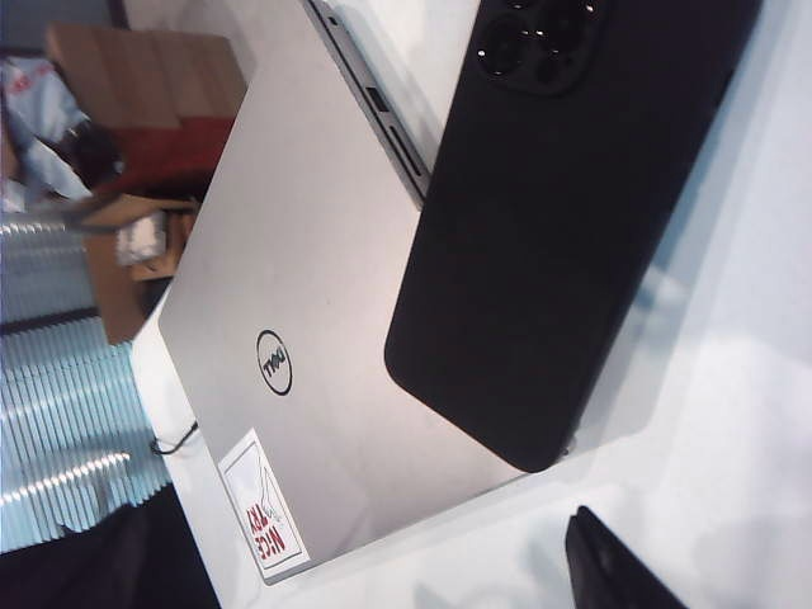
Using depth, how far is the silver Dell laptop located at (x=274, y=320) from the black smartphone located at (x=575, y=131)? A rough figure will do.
Approx. 213 mm

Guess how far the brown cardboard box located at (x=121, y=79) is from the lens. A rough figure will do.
Approx. 1437 mm

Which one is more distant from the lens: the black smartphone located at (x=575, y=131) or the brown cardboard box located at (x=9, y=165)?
The brown cardboard box

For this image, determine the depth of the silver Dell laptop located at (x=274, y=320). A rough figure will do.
Approx. 332 mm

